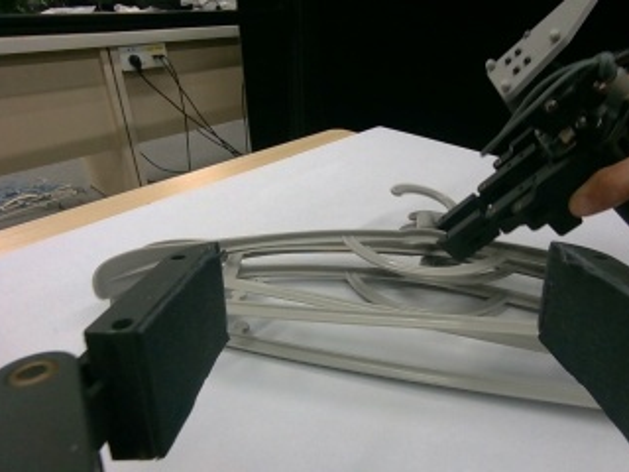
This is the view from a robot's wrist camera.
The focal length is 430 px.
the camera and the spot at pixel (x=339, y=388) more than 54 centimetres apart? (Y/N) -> N
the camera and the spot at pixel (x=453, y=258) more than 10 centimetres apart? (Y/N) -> Y
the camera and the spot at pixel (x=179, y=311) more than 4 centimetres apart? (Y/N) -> Y
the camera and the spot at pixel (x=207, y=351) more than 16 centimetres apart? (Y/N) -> N
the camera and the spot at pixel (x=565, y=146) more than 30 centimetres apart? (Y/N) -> N
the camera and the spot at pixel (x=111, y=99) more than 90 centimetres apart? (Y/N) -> Y
